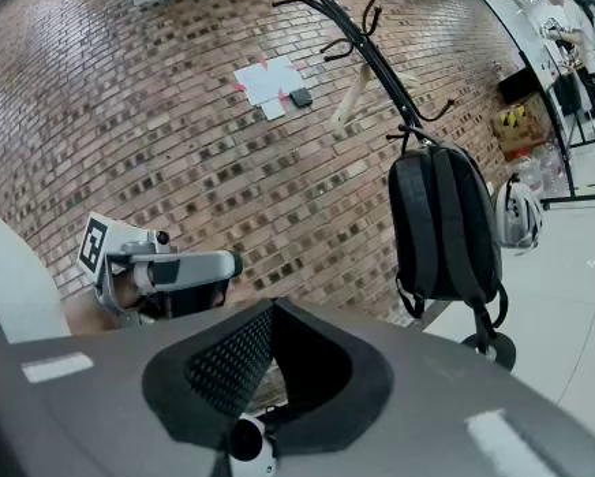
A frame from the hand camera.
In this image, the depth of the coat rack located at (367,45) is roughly 0.461m.
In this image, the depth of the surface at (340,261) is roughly 0.977m.
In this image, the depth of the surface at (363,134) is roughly 0.932m.
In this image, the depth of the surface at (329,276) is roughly 0.974m.
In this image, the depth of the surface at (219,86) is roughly 0.748m.
